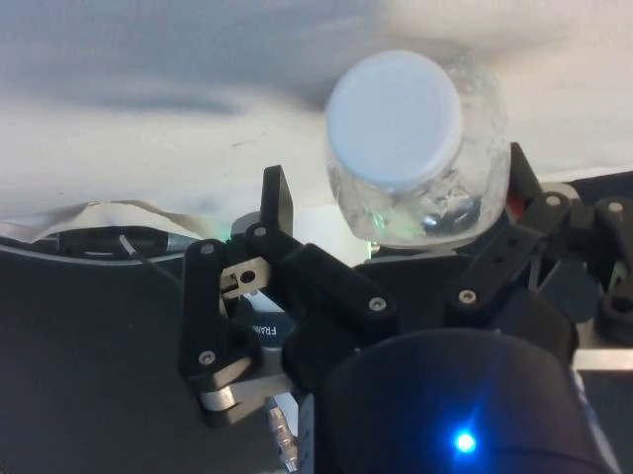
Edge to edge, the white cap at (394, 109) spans 0.032 m.
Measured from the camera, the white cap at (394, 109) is 0.144 m away.
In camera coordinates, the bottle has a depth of 0.142 m.
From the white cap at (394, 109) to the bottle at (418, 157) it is 0.013 m.
